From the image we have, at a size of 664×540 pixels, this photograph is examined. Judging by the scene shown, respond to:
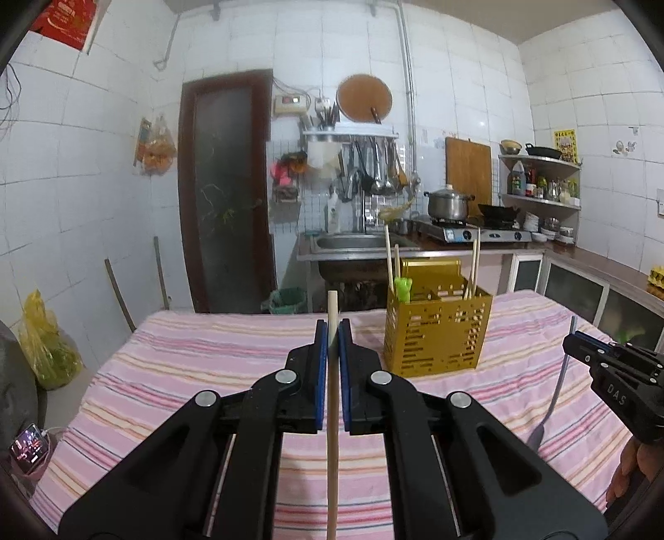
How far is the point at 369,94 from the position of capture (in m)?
1.406

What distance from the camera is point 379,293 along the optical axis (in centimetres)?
148.1

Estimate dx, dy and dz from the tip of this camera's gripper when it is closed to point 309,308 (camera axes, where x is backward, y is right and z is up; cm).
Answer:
(-111.4, -11.1, -18.0)

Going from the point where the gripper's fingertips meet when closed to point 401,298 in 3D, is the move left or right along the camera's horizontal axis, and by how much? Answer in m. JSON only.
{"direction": "right", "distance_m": 0.090}

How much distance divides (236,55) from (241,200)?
1084 mm

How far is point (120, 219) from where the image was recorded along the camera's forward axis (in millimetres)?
1118

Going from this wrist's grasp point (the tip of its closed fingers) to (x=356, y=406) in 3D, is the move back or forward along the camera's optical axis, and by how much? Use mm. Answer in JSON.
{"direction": "back", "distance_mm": 66}

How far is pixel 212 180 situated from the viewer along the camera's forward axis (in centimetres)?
149.9

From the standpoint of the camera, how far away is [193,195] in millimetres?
1507

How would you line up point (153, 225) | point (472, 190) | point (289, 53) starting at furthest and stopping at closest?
1. point (472, 190)
2. point (153, 225)
3. point (289, 53)

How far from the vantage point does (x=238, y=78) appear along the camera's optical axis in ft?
4.279

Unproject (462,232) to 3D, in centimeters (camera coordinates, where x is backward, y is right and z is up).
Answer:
(-120.9, 68.3, 16.8)

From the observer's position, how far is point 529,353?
0.349 m

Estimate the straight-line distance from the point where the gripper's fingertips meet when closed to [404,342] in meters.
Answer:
0.242

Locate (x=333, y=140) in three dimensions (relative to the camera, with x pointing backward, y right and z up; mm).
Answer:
(-1430, 9, 754)

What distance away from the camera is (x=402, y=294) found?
1.042 ft

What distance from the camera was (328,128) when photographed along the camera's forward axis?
1.403 m

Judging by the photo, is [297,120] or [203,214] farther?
[203,214]

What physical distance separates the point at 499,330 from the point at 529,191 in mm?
1734

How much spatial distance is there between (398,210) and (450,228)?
0.457m

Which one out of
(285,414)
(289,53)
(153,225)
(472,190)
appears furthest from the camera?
(472,190)

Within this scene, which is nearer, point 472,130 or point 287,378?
point 287,378

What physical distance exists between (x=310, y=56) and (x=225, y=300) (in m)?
1.830

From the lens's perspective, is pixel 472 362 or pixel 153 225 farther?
pixel 153 225

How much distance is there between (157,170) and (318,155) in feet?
3.743

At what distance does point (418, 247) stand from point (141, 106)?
197.4cm

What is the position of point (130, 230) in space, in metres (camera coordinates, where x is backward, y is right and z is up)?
(-1.226, -1.254, 0.211)
